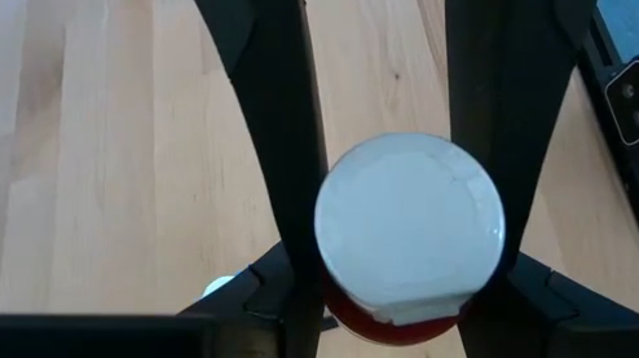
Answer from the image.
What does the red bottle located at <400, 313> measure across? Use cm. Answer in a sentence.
The red bottle located at <400, 313> measures 3 cm across.
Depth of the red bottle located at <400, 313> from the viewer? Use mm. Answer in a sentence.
In this image, the depth of the red bottle located at <400, 313> is roughly 60 mm.
